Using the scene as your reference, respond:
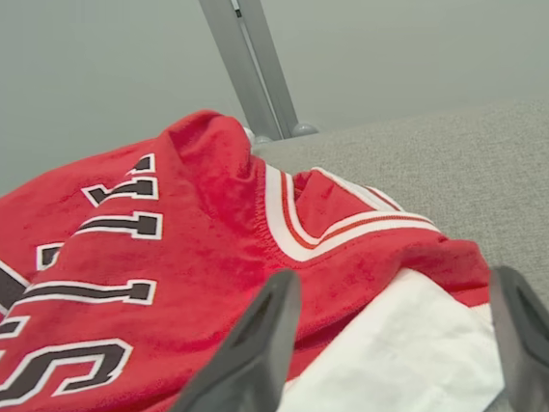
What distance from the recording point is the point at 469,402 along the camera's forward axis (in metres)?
0.146

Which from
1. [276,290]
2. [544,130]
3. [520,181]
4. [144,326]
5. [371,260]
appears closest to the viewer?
[276,290]

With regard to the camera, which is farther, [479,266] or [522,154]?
[522,154]

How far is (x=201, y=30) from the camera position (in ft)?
2.229

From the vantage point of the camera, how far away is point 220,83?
715mm

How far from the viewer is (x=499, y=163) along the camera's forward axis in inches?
10.50

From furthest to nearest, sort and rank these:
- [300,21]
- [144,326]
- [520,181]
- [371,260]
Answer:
[300,21] → [520,181] → [144,326] → [371,260]

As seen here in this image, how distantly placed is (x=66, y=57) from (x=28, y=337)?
618 millimetres

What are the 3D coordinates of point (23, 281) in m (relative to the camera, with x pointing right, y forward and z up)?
(-0.120, 0.259, -0.038)

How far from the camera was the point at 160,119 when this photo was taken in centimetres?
76.1

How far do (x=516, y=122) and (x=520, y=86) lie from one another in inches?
14.95

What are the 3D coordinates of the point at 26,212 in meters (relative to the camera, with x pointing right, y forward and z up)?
(-0.135, 0.297, -0.005)

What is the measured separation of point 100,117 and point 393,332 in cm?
70.3

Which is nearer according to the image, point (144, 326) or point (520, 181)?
point (144, 326)

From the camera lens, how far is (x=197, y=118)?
29.6cm

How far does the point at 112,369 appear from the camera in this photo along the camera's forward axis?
0.191 metres

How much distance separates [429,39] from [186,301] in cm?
54.5

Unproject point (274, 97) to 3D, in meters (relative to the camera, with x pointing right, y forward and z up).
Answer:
(0.004, 0.718, 0.155)

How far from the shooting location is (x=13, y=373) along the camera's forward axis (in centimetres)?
19.1

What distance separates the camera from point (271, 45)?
2.222ft

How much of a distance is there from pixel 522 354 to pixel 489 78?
0.647 meters

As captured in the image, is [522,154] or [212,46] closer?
[522,154]
